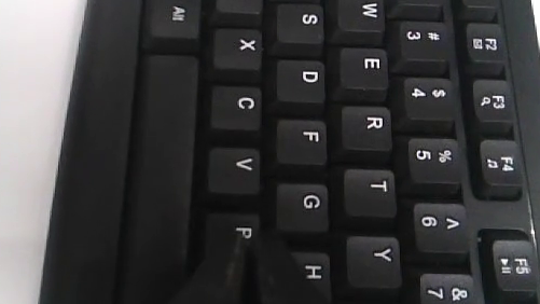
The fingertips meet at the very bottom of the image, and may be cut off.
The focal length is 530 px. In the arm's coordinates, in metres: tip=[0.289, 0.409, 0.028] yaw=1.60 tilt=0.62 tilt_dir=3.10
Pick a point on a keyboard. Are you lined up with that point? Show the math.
Keyboard: pixel (318, 78)
Going straight down, the gripper lands at: (242, 298)
Offset right in the image ≈ 0.022 m
Offset up in the image ≈ 0.063 m
Image right, in the arm's axes = (cos(yaw), sin(yaw)) = (cos(1.60), sin(1.60)) = (-0.029, 1.000)
Image up, in the arm's axes = (-sin(yaw), cos(yaw)) = (-1.000, -0.029)
Move = offset right × image right + offset up × image up = 0.022 × (-0.029, 1.000) + 0.063 × (-1.000, -0.029) = (-0.064, 0.020) m
New position = tip + move = (0.289, 0.409) + (-0.064, 0.020) = (0.225, 0.429) m
Distance to move = √((-0.064)² + 0.020²) = 0.067 m
Lined up (within 0.02 m)? 0.067 ≥ 0.02, so no
